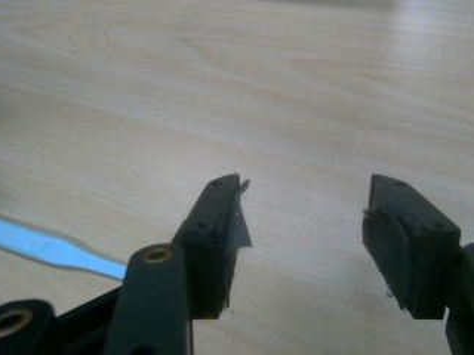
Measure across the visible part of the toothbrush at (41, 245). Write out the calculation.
Physical size ≈ 1.3 cm
Edges: (37, 259), (45, 234)
Size in pixels = √((45 - 37)² + (259 - 234)²) = 26 px
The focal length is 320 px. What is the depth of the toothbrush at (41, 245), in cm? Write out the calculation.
Distance = focal length × physical size / size in pixels = 320 × 1.3 / 26 = 16.0 cm
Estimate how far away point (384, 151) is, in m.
0.159
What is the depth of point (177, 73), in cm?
21.2
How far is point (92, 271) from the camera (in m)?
0.158
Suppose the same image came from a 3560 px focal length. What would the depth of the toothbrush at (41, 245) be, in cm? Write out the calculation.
Distance = focal length × physical size / size in pixels = 3560 × 1.3 / 26 = 178.0 cm
